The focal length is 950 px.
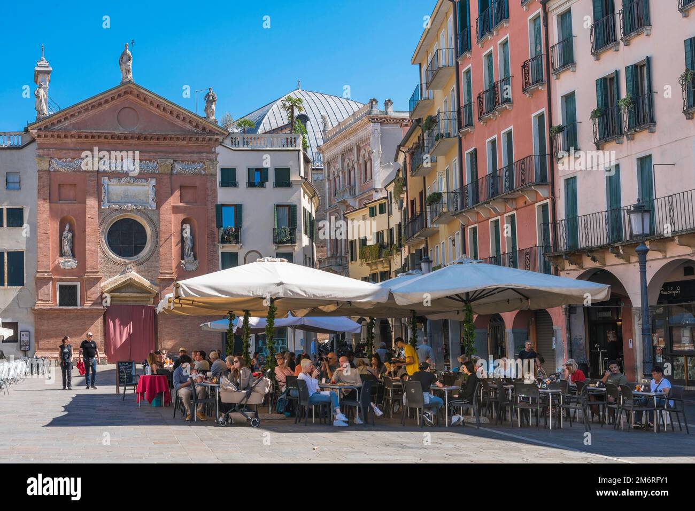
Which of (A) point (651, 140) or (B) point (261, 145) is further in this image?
(B) point (261, 145)

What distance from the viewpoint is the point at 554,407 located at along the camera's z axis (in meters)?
19.9

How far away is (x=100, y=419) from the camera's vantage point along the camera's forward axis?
744 inches

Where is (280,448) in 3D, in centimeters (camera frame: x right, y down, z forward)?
(-95, 276, 1358)

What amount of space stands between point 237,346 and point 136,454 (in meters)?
37.5

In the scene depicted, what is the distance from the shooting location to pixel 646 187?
2503cm

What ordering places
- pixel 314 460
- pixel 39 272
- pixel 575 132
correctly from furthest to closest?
1. pixel 39 272
2. pixel 575 132
3. pixel 314 460

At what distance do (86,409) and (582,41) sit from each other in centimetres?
1765

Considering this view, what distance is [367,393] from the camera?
17.4 m

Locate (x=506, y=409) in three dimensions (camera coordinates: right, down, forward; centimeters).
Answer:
(326, 318, 1950)

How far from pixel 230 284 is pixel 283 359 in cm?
392

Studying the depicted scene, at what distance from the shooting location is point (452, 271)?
18125mm

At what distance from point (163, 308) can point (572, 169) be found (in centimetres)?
1291

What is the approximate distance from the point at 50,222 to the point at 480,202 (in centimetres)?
2629

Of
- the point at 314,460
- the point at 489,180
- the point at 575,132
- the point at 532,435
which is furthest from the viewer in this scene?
the point at 489,180

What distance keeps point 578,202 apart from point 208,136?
29222mm

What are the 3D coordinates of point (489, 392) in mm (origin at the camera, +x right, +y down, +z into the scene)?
(2820, 2709, 18766)

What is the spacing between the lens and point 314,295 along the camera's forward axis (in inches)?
700

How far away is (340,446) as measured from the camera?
13.9m

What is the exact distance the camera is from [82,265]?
5106 centimetres

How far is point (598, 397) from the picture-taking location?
754 inches

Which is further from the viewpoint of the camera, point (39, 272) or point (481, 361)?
point (39, 272)
